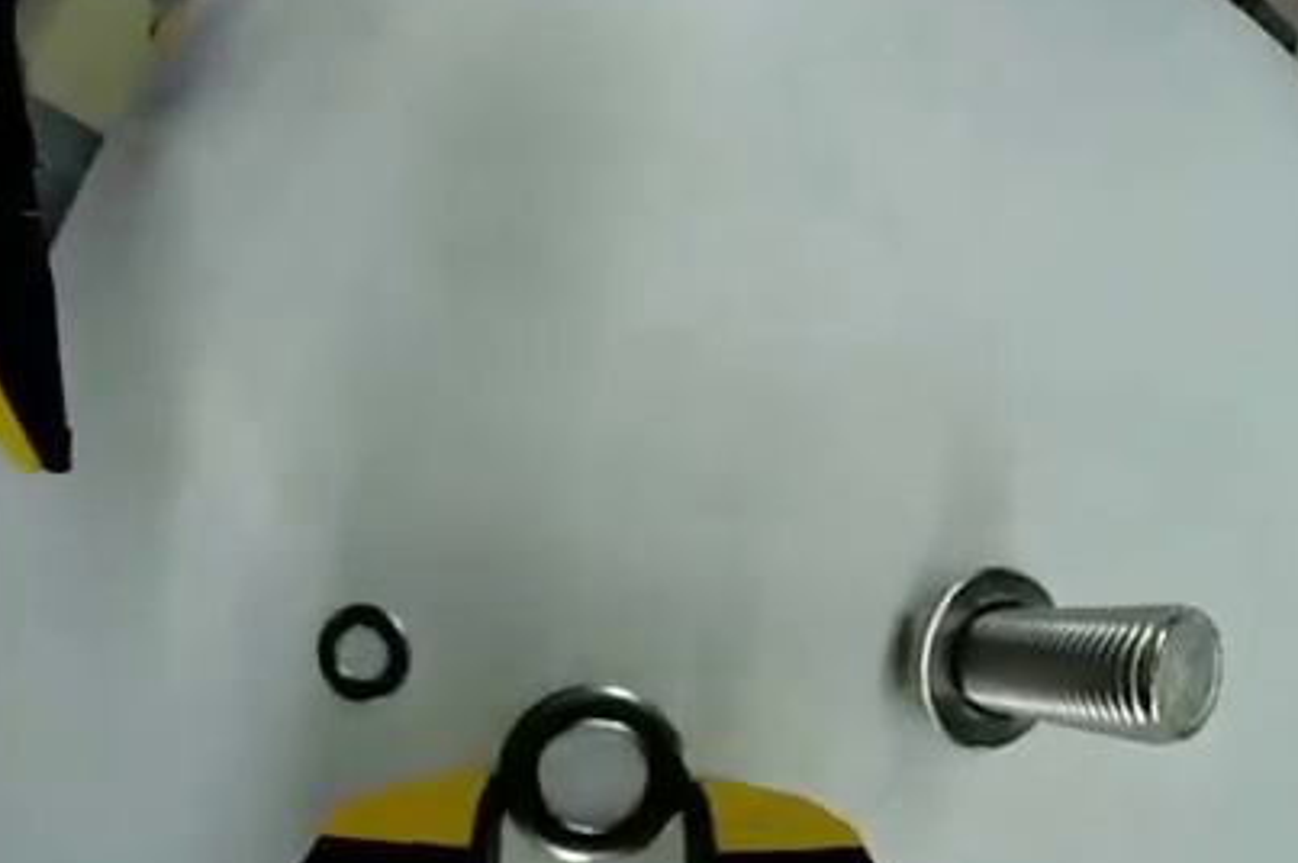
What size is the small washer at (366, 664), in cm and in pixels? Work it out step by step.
Actual size ≈ 1.9 cm
Edges: (347, 606), (377, 698)
Size in the image = sqrt((377 - 347)^2 + (698 - 606)^2) = 97 px
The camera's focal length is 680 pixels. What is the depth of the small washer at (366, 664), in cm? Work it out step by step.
Distance = focal length * actual size / size in the image = 680 * 1.9 / 97 = 13.3 cm
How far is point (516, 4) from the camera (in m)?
0.153
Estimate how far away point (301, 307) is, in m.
0.140
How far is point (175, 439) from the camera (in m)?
0.136
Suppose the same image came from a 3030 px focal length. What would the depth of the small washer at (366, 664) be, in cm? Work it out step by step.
Distance = focal length * actual size / size in the image = 3030 * 1.9 / 97 = 59.4 cm
